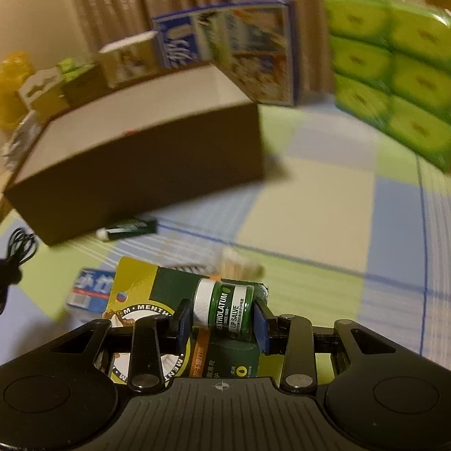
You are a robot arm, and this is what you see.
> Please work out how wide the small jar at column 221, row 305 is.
about 30 mm
